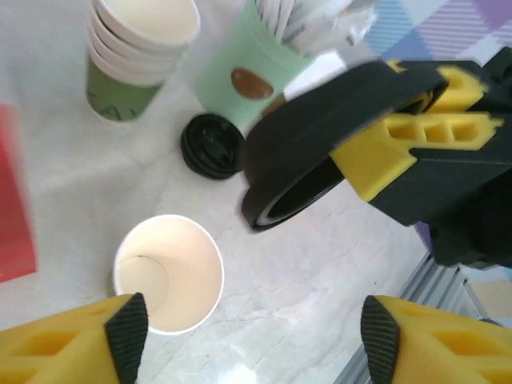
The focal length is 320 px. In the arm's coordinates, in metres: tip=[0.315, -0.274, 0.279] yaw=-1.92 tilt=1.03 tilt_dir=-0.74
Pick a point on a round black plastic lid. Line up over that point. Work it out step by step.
Round black plastic lid: at (210, 142)
Spot straight below the gripper: (102, 336)
Offset right in the image ~ 0.083 m
Offset up in the image ~ 0.233 m
Image right, in the arm's axes = (cos(yaw), sin(yaw)) = (cos(-1.92), sin(-1.92)) = (-0.342, -0.940)
Image up, in the arm's axes = (-sin(yaw), cos(yaw)) = (0.940, -0.342)
Move = offset right * image right + offset up * image up = 0.083 * (-0.342, -0.940) + 0.233 * (0.940, -0.342) = (0.191, -0.158) m
New position = tip + move = (0.315, -0.274) + (0.191, -0.158) = (0.506, -0.432) m
Distance to move = sqrt(0.191**2 + (-0.158)**2) = 0.248 m
Lined up before the move (within 0.02 m)? 0.248 >= 0.02, so no
